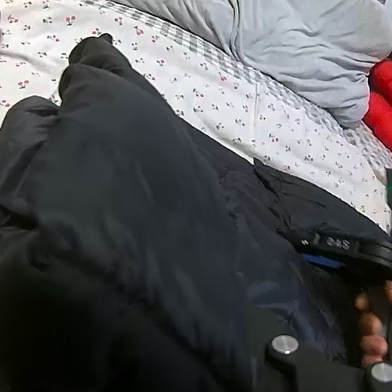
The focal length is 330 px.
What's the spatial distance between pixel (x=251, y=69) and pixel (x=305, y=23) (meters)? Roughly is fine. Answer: 0.27
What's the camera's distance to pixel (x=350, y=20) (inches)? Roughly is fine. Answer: 32
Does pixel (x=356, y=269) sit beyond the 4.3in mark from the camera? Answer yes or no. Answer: Yes.
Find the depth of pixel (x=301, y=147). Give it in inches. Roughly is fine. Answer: 22
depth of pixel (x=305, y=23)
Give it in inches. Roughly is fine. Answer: 30
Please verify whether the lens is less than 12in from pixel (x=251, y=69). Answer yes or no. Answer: No.
